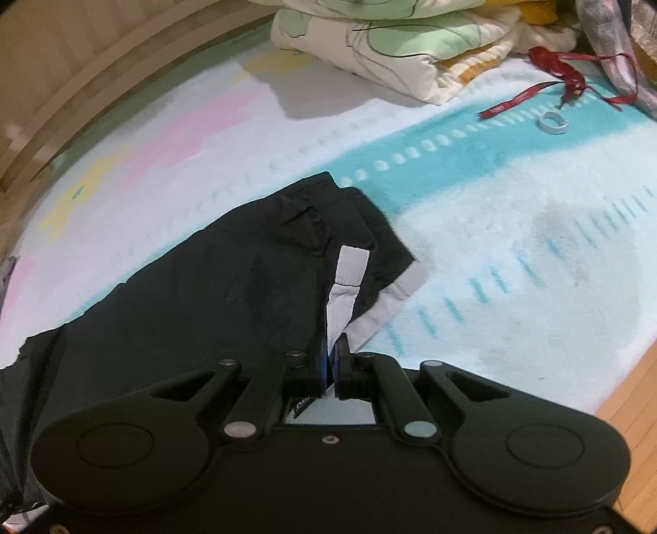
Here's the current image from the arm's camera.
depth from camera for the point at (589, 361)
roughly 0.125 m
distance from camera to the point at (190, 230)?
roughly 0.288 m
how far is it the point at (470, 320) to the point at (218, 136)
roughly 0.402 m
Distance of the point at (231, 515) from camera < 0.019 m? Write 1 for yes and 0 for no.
0
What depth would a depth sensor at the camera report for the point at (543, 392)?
roughly 0.128 m
